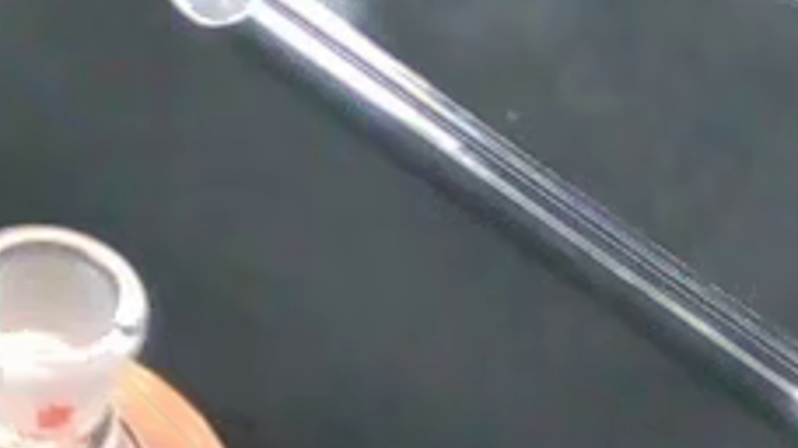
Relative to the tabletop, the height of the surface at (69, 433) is 5.0 cm.
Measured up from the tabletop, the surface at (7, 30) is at 0.0 cm.
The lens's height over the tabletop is 34.6 cm.
